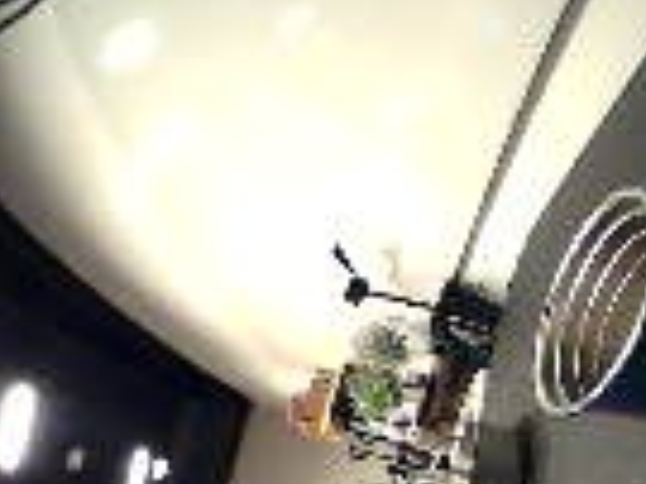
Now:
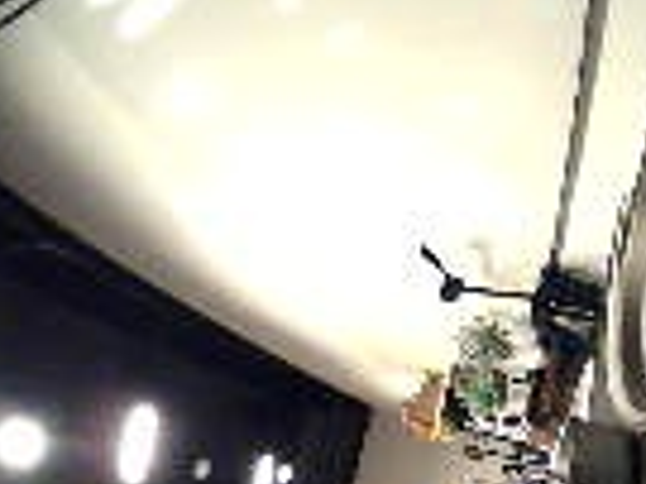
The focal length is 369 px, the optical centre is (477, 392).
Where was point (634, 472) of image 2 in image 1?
[524, 468]
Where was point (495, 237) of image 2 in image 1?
[405, 245]
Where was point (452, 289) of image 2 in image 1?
[355, 291]
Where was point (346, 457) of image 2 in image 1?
[224, 454]
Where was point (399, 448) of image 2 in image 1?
[282, 446]
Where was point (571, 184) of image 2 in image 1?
[486, 211]
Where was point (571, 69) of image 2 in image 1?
[508, 113]
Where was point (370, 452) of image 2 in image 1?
[250, 450]
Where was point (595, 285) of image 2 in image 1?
[495, 303]
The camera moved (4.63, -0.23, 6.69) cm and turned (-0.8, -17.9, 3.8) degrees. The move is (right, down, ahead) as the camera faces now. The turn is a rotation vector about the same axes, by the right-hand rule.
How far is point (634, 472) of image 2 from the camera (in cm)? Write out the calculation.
In image 1: (524, 468)
Lens distortion: too large to triangulate
Depth ≈ 40.1 cm
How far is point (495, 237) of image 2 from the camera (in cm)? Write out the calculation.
In image 1: (405, 245)
Lens distortion: too large to triangulate
Depth ≈ 110.8 cm
